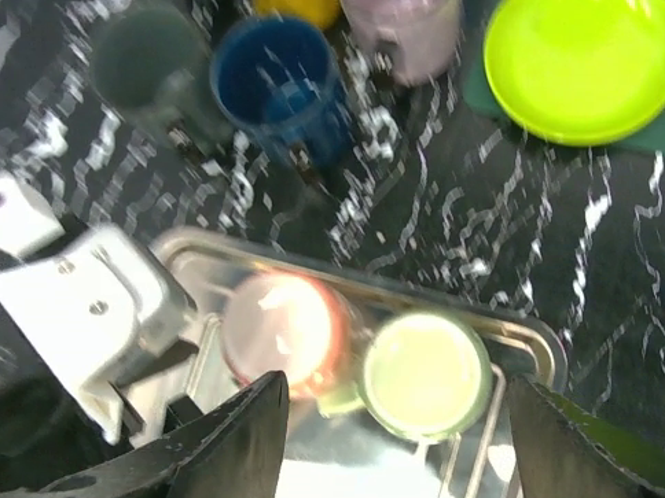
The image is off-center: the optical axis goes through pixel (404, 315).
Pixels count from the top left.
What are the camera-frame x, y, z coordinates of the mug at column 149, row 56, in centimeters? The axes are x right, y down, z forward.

[-20.4, -20.8, 42.7]

